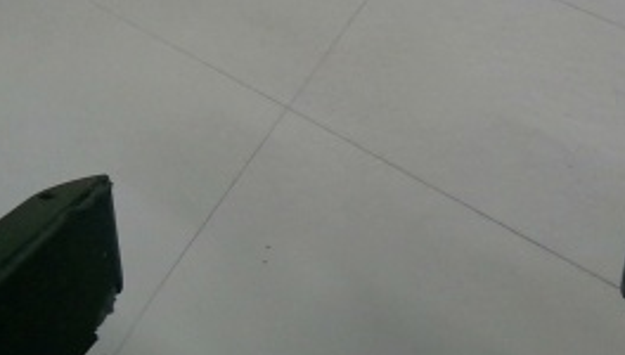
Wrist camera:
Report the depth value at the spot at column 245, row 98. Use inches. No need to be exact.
8 in
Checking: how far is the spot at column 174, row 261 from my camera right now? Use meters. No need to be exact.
0.17 m
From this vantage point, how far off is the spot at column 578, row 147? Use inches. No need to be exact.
7 in
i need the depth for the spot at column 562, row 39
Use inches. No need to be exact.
7 in
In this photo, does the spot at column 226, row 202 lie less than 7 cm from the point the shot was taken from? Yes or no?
no
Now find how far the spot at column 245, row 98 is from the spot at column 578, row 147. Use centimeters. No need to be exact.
12 cm
